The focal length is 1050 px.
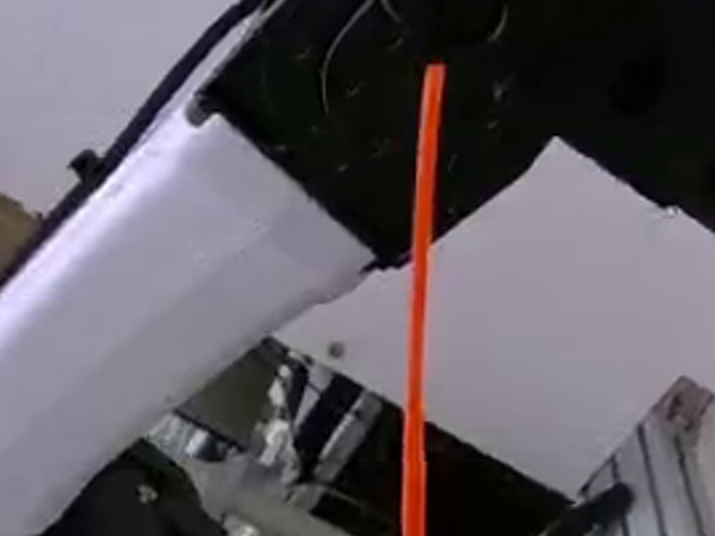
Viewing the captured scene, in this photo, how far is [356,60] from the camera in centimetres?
20.8

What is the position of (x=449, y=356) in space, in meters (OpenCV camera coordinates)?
(0.079, 0.076, 0.885)

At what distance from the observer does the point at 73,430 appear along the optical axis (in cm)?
29.8

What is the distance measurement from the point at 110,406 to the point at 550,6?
0.682 ft

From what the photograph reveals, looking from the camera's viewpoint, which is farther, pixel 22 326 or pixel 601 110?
pixel 22 326

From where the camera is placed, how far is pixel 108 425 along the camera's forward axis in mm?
295

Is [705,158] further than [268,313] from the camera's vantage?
No

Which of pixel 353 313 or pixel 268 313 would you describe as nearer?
pixel 268 313

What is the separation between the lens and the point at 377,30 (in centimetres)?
20.4

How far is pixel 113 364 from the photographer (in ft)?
0.923

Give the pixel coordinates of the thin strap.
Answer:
[417, 430]

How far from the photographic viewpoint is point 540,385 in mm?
888

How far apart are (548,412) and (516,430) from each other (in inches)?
1.32

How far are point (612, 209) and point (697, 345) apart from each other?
142mm

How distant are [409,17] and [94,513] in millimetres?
289

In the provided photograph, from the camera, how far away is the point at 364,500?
1986mm

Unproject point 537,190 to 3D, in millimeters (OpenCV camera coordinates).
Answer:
(140, -58, 818)

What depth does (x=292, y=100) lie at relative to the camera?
21.9 cm
